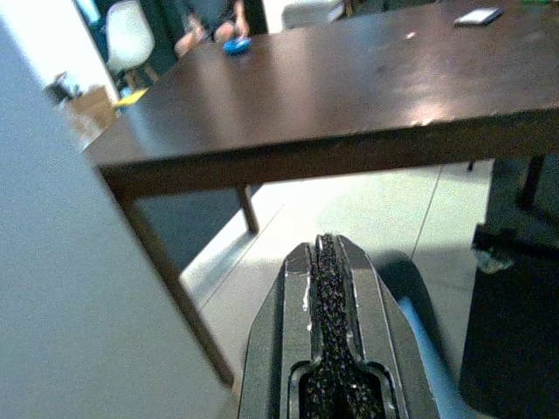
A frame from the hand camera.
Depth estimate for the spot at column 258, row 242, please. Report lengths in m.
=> 1.260 m.
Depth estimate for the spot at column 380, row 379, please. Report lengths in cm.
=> 6.2 cm.
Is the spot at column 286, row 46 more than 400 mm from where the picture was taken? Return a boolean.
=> True
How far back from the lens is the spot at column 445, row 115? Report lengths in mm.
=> 423 mm.
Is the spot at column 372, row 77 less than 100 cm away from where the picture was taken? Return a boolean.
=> True
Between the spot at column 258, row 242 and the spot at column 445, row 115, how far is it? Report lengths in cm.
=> 91.1 cm.
